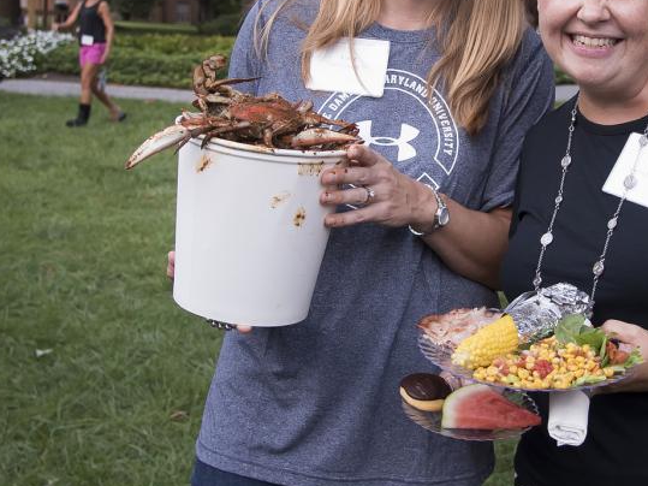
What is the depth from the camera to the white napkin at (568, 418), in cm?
143.8
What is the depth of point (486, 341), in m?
1.481
